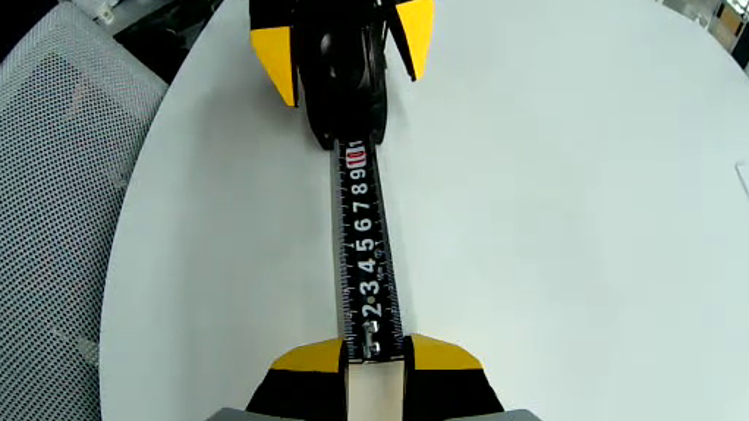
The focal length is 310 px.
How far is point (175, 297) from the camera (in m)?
0.137
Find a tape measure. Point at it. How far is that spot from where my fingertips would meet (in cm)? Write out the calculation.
Where the fingertips would meet: pixel (387, 326), depth ≈ 12.5 cm
Tape measure: pixel (371, 329), depth ≈ 11.6 cm
Ahead = object depth − fingertip depth = 11.6 − 12.5 = -0.9 cm
Right of the fingertips ≈ -0.7 cm
Down from the fingertips ≈ -0.3 cm
Distance = √(ahead² + right² + down²) = √((-0.9)² + (-0.7)² + (-0.3)²) = 1.2 cm
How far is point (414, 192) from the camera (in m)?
0.161
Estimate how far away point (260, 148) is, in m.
0.184
